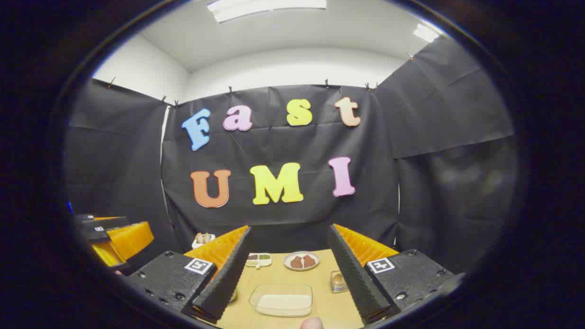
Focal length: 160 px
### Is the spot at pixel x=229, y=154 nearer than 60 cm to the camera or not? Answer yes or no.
No

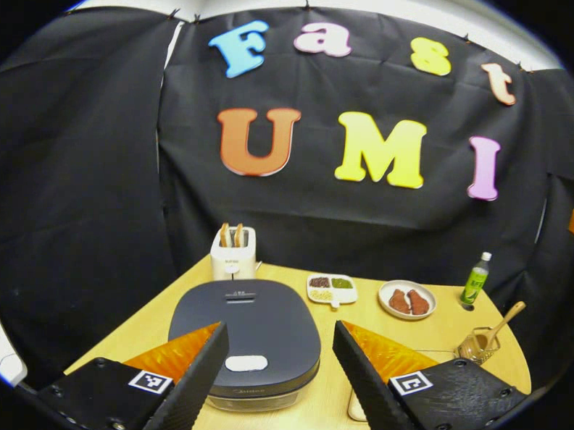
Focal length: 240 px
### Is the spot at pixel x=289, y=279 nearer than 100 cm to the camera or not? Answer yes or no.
Yes

